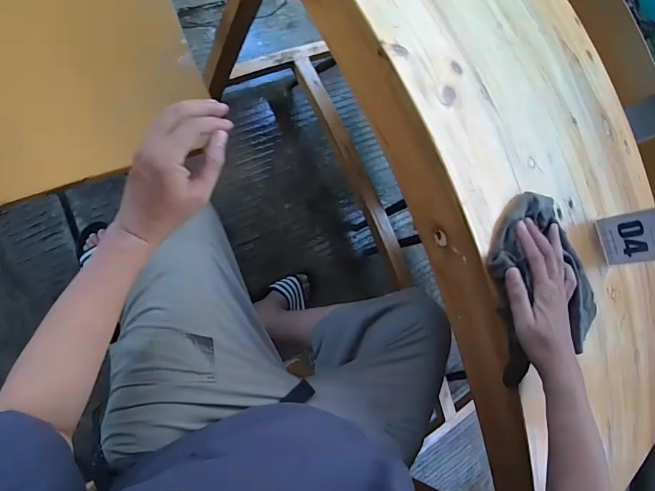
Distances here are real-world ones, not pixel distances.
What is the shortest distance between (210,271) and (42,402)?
0.27 meters

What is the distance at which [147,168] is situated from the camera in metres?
0.36

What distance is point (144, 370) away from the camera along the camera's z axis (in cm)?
46.2

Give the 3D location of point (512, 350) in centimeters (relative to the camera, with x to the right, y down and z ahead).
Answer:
(22.0, 11.7, 46.7)

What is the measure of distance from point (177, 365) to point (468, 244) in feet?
1.18

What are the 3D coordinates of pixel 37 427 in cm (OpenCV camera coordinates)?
(-23.8, 16.1, 29.2)

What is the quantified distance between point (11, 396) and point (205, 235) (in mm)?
322

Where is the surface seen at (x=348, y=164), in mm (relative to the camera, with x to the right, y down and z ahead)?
(58, -204, 1119)

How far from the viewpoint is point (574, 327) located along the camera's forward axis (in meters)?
0.48

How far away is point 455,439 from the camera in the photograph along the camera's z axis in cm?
132.5

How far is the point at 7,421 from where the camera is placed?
0.28 m

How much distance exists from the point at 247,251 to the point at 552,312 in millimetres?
798

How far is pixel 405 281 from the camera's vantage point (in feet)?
3.70

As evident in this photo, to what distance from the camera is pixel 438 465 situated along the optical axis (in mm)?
1289

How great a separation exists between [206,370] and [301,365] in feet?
0.69

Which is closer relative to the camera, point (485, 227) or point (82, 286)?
point (82, 286)

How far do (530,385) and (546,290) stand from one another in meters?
0.11

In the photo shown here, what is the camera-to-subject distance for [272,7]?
126.0 cm

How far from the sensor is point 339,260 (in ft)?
3.91
